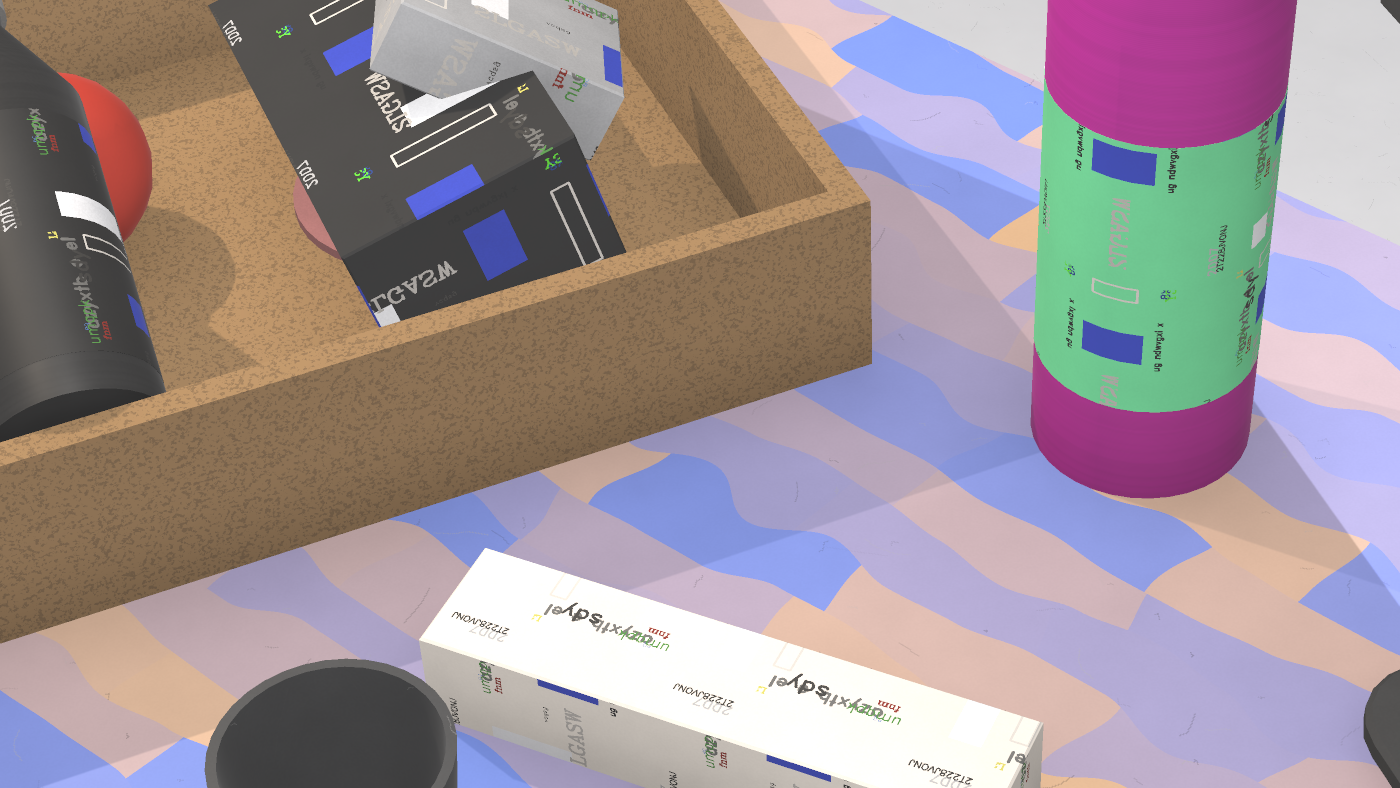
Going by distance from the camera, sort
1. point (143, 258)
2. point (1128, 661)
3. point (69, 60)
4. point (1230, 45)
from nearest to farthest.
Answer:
point (1230, 45)
point (1128, 661)
point (143, 258)
point (69, 60)

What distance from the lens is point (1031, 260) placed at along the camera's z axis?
3.581ft

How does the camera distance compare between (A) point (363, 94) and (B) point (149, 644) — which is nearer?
(B) point (149, 644)

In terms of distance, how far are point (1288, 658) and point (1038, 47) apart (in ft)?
4.974

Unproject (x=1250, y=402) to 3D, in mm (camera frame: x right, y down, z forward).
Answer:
(187, 3, 997)

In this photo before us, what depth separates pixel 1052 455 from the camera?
3.305ft

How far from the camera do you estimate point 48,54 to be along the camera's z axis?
117.8 cm

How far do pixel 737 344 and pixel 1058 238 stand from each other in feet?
0.432

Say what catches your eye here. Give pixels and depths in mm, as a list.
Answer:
- box [418,162]: 1028 mm

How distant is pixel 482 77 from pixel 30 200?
6.62 inches

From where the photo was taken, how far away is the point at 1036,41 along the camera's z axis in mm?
2413

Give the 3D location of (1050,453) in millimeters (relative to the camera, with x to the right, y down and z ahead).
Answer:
(121, 20, 1008)

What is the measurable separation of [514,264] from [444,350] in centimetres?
8.0

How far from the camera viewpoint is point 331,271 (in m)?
1.101

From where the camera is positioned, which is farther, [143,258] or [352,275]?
[143,258]

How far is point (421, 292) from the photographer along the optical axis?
103.0 cm

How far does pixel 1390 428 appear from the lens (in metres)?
1.016

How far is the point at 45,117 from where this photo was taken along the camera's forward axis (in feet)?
3.273
